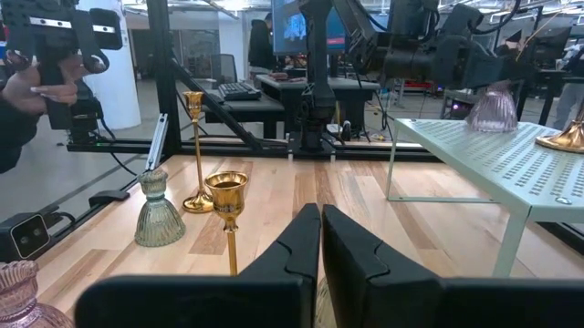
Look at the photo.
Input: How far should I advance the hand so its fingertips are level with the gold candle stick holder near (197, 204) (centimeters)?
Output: 35 centimeters
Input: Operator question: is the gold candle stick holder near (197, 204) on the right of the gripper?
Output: no
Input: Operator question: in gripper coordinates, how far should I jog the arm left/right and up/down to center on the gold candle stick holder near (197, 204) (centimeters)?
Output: left by 17 centimeters / down by 18 centimeters
